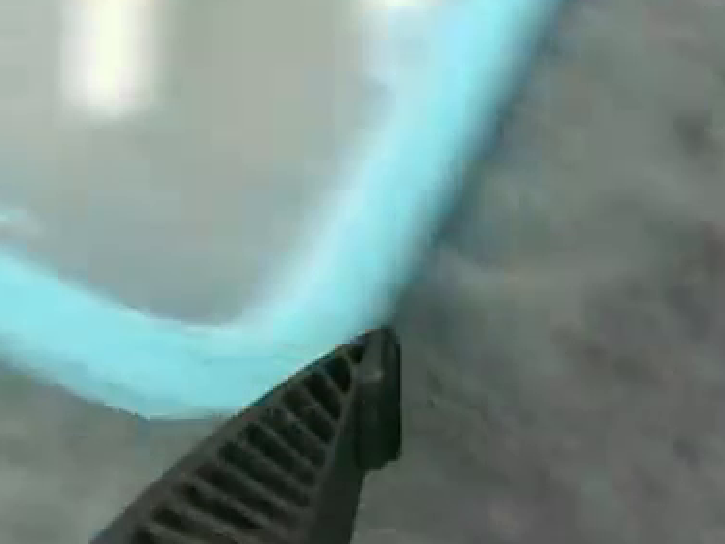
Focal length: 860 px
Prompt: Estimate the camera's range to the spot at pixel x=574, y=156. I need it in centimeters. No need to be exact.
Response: Around 15 centimetres.

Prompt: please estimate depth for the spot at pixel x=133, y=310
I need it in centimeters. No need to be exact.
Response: Looks like 14 centimetres.

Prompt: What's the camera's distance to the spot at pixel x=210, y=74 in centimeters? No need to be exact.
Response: It's 15 centimetres away.

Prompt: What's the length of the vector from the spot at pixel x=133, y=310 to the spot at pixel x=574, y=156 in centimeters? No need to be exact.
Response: I get 8 centimetres.

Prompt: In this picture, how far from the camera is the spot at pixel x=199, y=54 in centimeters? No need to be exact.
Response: 15 centimetres from the camera.

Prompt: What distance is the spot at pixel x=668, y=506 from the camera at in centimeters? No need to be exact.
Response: Roughly 15 centimetres from the viewpoint.

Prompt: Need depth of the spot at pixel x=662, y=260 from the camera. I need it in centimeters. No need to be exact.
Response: The depth is 15 centimetres.

